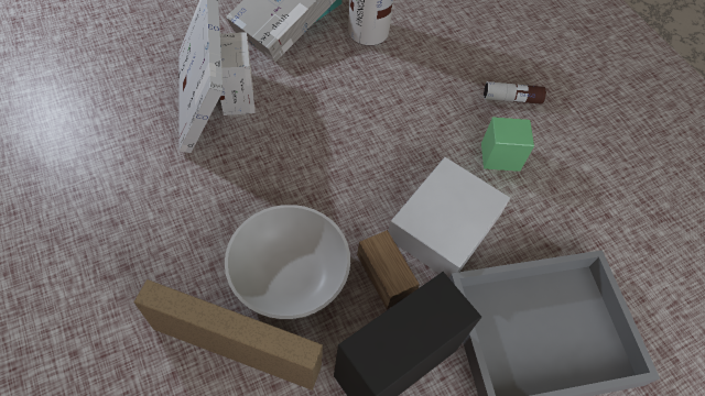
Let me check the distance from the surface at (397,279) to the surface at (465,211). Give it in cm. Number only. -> 10
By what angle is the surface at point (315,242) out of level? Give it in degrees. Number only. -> 38
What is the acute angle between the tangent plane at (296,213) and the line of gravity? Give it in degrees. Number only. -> 22
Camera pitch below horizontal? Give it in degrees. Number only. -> 59
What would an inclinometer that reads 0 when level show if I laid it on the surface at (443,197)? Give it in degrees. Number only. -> 0
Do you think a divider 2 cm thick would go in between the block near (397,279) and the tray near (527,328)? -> yep
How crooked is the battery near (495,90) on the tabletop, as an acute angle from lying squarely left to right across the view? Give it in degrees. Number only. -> 3
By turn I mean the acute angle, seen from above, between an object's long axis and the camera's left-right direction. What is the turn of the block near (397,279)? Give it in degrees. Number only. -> 63
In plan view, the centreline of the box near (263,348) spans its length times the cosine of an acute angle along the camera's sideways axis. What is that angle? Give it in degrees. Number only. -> 20
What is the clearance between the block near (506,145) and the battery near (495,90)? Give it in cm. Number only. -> 6
